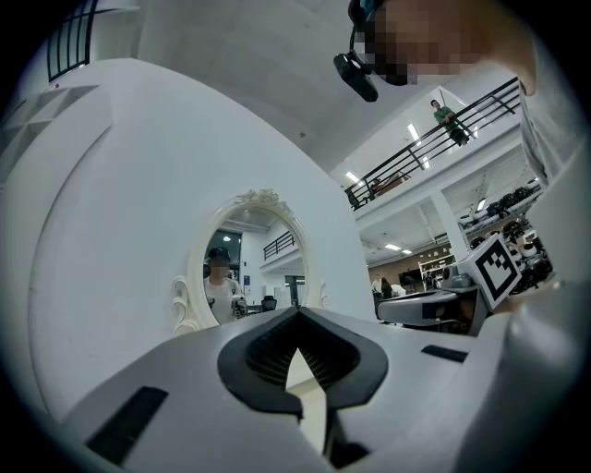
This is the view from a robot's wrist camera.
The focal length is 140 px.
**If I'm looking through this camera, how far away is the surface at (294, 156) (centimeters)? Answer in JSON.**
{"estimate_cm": 104.1}

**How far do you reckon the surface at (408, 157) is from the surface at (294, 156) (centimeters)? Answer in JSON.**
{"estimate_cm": 314.0}

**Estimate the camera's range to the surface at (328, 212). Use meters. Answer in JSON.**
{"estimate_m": 0.987}

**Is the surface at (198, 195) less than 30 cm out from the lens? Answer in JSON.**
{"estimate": false}

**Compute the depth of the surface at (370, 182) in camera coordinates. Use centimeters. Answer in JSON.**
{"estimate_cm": 313.2}

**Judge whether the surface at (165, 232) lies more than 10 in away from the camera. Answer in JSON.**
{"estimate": true}

